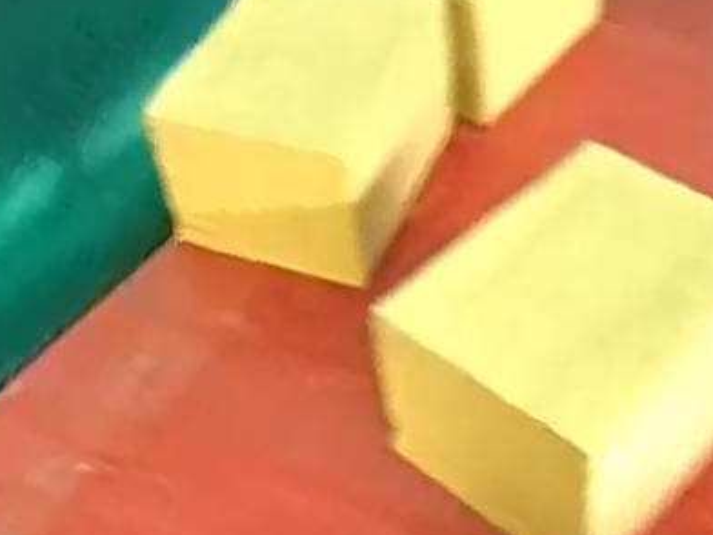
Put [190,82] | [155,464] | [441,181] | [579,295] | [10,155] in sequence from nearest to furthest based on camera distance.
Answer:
[579,295], [155,464], [190,82], [441,181], [10,155]

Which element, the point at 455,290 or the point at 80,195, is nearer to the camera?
the point at 455,290

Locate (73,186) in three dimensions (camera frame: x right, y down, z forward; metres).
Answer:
(-0.422, -0.121, 1.764)

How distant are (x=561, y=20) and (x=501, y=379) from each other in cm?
42.1

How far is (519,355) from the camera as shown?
0.507 meters

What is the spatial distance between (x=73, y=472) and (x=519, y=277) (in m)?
0.245

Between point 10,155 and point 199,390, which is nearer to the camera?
point 199,390

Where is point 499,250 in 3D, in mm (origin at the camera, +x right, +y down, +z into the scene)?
(64, -8, 541)

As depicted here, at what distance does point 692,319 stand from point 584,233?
6.0cm

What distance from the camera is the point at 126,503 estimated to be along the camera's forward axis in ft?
1.924

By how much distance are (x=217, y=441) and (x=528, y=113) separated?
31.2cm

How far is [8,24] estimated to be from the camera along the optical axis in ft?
5.290

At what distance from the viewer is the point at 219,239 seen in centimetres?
68.0

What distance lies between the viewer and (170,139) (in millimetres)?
656

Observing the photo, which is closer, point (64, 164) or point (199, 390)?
point (199, 390)

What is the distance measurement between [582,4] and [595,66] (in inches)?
2.86

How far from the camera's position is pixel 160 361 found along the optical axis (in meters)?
0.637

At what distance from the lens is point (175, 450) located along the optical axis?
60.5 cm

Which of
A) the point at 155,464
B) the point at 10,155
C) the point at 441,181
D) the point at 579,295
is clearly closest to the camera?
the point at 579,295

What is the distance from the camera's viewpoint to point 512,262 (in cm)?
53.6

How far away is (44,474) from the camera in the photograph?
59.9 centimetres

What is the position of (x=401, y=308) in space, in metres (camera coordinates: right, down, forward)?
(0.019, 0.018, 0.523)

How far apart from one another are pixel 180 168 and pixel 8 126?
1095 millimetres
